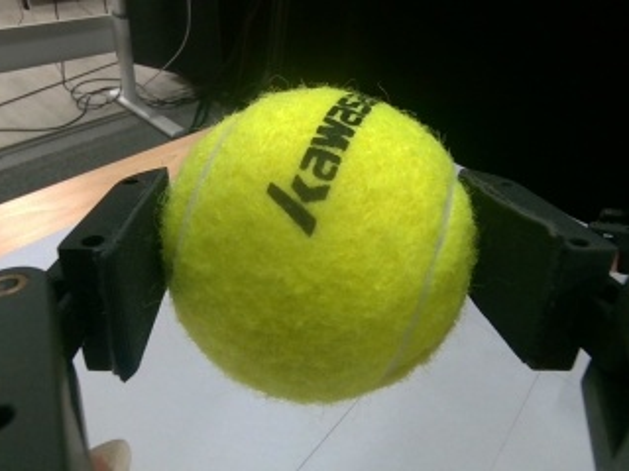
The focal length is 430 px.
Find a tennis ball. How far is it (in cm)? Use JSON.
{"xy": [317, 232], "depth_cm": 7.8}
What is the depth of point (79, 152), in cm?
172.3
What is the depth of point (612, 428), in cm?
6.9
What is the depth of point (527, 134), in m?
0.989
